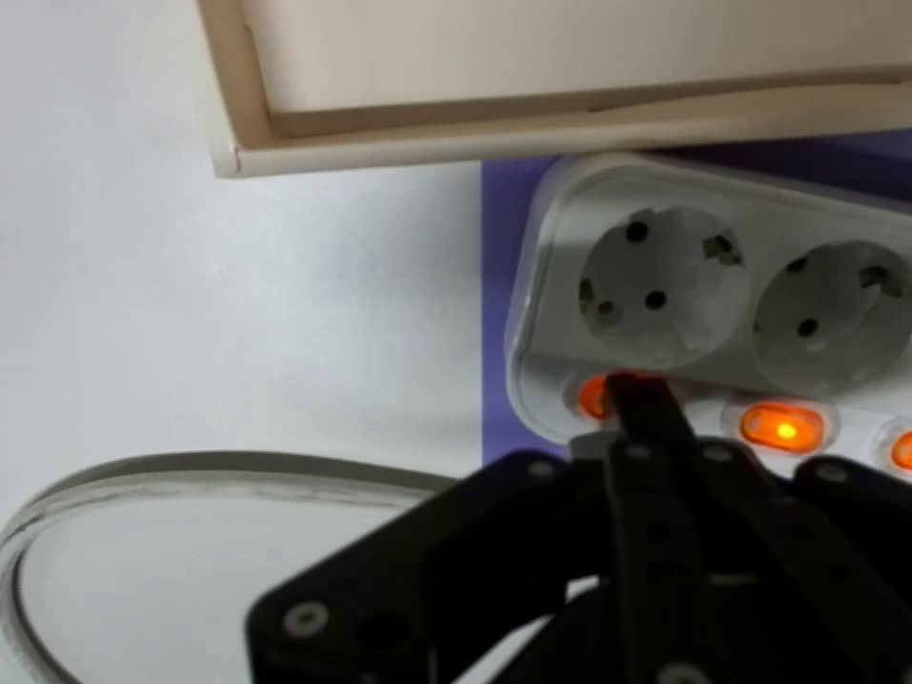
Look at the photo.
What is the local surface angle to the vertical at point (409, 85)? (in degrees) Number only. 89
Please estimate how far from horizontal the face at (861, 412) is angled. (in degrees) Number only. 2
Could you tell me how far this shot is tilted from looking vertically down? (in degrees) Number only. 23
